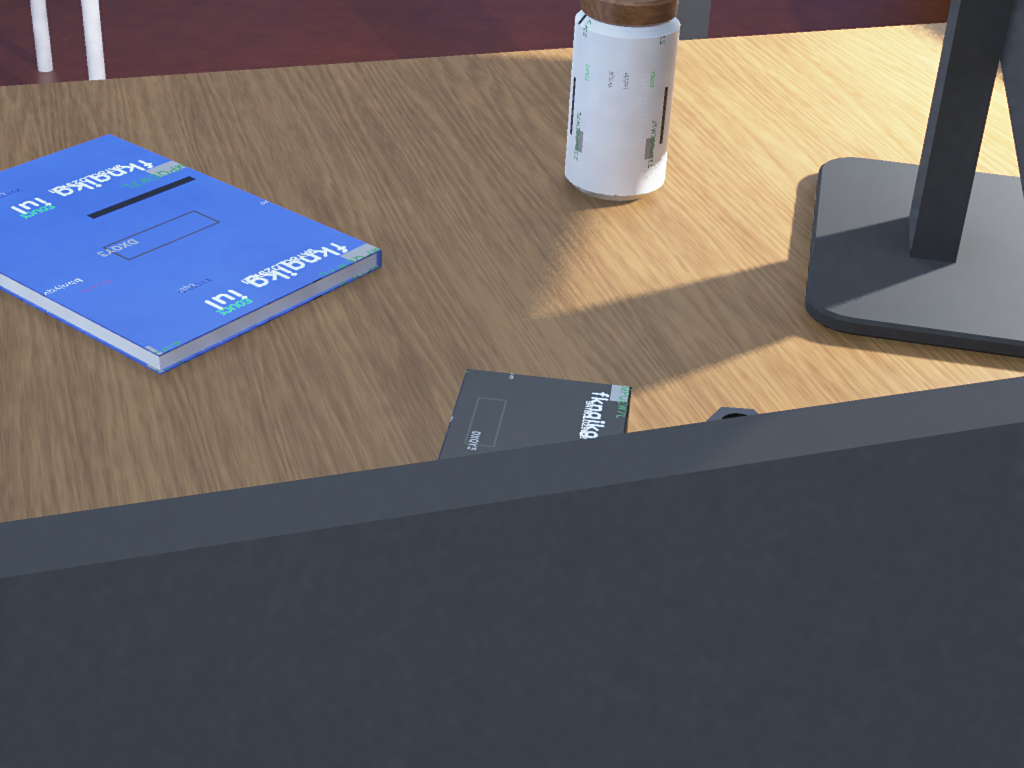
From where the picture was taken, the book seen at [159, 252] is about 32.9 inches away.
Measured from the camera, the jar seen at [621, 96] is 35.5 inches away.
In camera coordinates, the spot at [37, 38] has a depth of 118.4 inches.
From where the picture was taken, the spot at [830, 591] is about 16.3 inches away.
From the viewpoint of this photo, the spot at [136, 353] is 29.9 inches away.
